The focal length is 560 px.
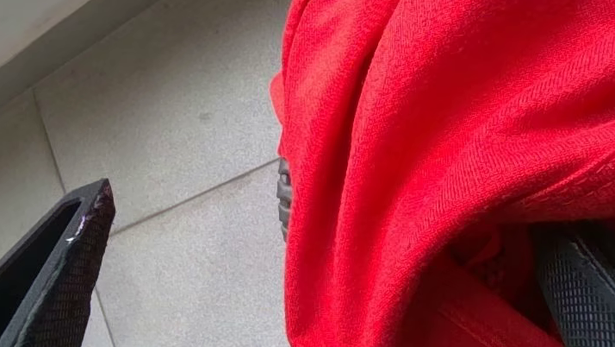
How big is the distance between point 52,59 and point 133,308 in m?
0.334

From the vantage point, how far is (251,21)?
64.2cm

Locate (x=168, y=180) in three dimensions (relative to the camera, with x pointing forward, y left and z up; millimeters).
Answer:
(689, 174, -10)

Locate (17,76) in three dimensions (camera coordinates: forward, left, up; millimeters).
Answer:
(697, 368, 123)

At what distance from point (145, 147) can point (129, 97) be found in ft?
0.221

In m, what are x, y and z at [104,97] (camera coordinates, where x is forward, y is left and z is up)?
(0.719, 0.264, 0.097)

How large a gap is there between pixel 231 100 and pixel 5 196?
1.296 feet

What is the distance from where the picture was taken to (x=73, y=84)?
73.6 cm

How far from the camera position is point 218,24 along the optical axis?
65.7 centimetres

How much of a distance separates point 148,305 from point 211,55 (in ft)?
1.065

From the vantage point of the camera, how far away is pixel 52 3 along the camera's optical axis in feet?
1.902

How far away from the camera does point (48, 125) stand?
756mm

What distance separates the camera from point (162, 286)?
2.277 ft

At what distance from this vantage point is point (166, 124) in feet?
2.257

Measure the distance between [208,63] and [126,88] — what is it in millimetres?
124

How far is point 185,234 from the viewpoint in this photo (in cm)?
68.1

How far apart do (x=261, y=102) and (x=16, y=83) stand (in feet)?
1.107

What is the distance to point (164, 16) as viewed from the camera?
2.228 feet
